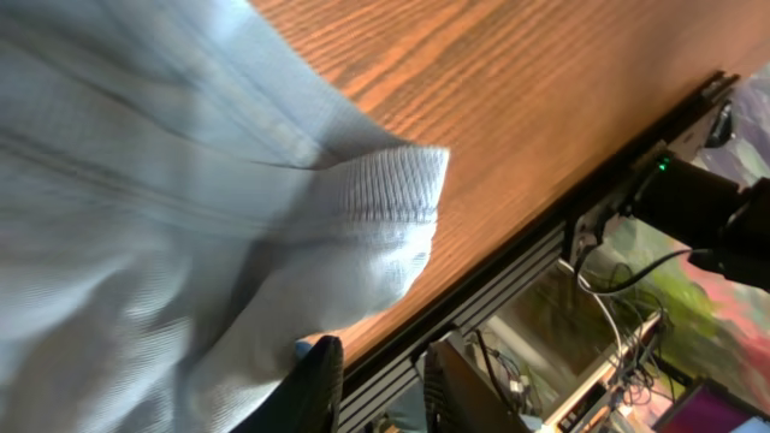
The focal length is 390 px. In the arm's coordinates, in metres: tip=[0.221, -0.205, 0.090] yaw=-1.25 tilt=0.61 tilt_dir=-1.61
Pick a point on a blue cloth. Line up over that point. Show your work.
Blue cloth: pixel (218, 208)
Going straight down, the gripper lands at: (252, 173)
Gap right in the picture ≈ -0.016 m
Gap up in the picture ≈ -0.011 m
Picture right, in the arm's axes = (cos(yaw), sin(yaw)) = (cos(-1.25), sin(-1.25)) = (0.315, -0.949)
Picture up, in the arm's axes = (-sin(yaw), cos(yaw)) = (0.949, 0.315)
Move = gap right · picture right + gap up · picture up = -0.016 · (0.315, -0.949) + (-0.011) · (0.949, 0.315) = (-0.015, 0.012) m
New position = tip + move = (0.221, -0.205) + (-0.015, 0.012) = (0.206, -0.193) m
Distance to move = √((-0.015)² + 0.012²) = 0.019 m
Lined up to begin with (within 0.02 m)? 0.019 < 0.02, so yes
